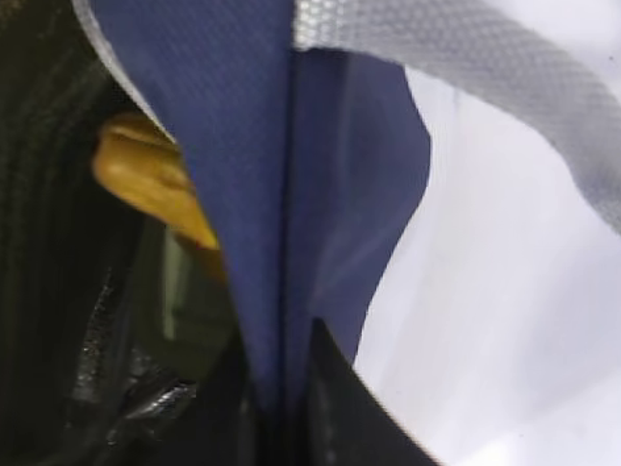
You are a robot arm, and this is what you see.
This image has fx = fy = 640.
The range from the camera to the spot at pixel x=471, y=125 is 0.317 m.
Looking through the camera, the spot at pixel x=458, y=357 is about 0.324 m away.
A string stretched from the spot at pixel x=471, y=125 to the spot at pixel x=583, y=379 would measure 0.131 m.
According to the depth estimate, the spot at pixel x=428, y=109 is 0.316 m from the camera.
